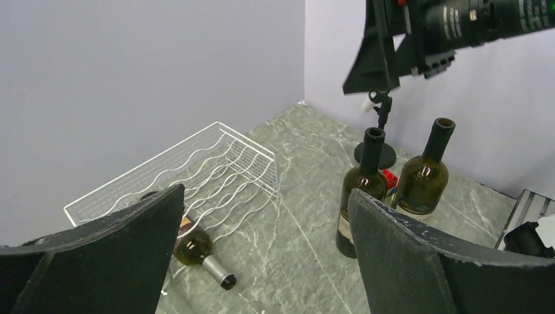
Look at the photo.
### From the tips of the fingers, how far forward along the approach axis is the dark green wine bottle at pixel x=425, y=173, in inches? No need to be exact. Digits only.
8

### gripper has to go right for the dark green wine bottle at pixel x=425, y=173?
yes

